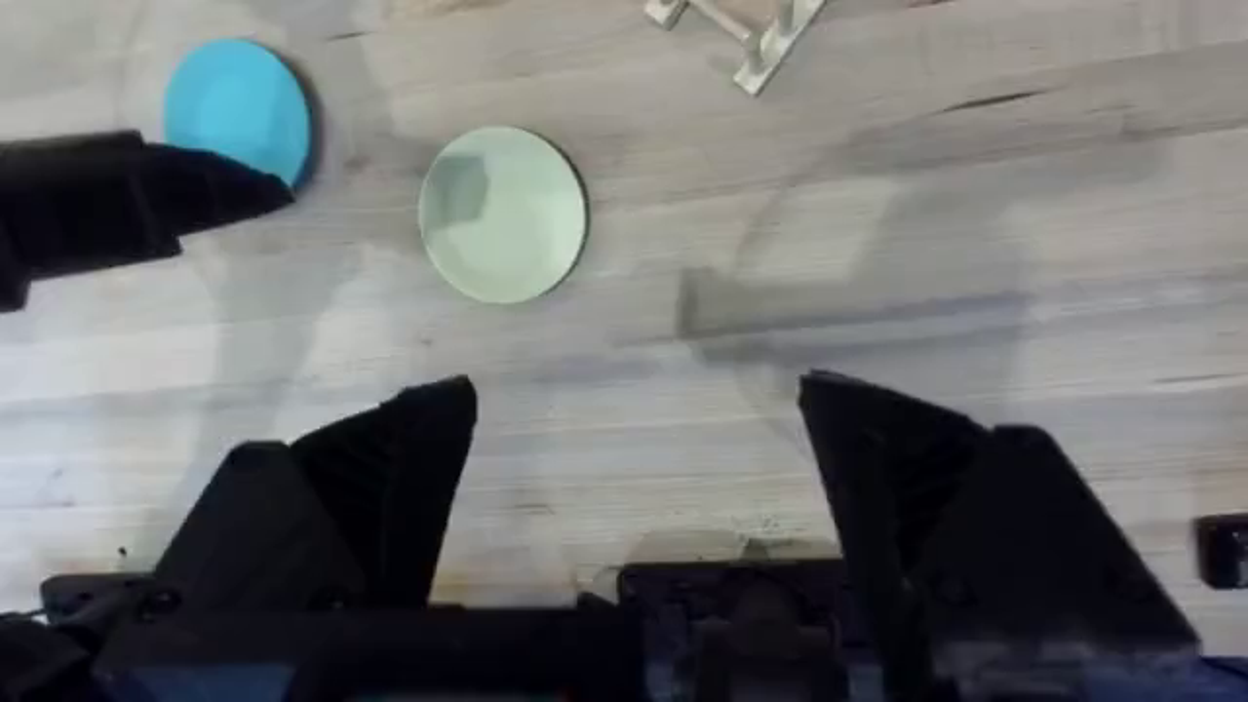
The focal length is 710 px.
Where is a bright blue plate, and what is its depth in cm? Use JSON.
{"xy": [236, 106], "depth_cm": 49.4}
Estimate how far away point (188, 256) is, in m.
0.526
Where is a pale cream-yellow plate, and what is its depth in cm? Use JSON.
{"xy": [504, 211], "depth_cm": 47.2}
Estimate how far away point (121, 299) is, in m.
0.544
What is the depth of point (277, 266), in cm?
51.3
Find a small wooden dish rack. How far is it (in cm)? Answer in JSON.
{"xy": [751, 38], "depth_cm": 42.0}
